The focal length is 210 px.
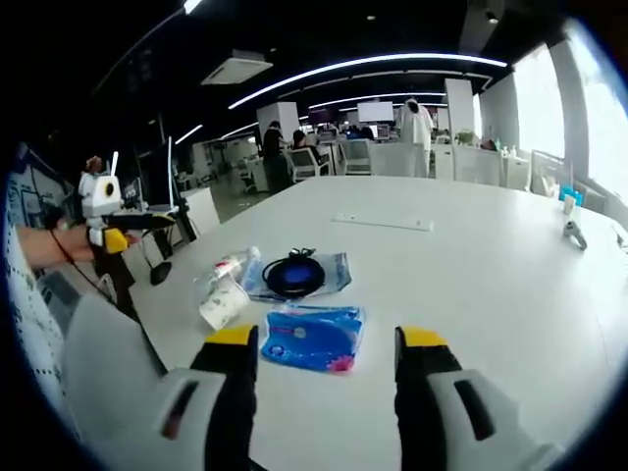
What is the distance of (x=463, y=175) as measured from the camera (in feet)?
3.917

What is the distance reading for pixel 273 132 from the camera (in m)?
3.188

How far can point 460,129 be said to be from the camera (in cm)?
381.4

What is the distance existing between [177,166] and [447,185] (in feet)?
19.362

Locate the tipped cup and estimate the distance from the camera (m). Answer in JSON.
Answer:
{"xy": [224, 302], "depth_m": 0.291}

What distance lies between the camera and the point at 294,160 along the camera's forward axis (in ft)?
9.699

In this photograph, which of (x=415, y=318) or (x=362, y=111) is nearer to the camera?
(x=415, y=318)

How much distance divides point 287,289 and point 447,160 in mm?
2982

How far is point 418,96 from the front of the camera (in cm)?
430.3

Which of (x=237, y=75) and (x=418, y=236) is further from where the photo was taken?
(x=237, y=75)

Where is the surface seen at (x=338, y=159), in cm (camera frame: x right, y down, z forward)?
(29.5, -153.1, 377.5)

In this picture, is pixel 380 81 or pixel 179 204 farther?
pixel 380 81

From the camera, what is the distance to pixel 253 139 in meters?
5.202

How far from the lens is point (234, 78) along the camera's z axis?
2.525 m

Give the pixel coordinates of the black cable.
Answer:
(295, 276)

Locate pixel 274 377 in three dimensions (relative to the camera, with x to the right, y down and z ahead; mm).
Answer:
(-63, 180, 219)

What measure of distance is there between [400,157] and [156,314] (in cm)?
162.7

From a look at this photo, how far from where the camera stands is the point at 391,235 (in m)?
0.496

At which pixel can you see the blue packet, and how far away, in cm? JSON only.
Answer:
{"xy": [312, 337], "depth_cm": 25.7}

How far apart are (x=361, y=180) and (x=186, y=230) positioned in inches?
34.60
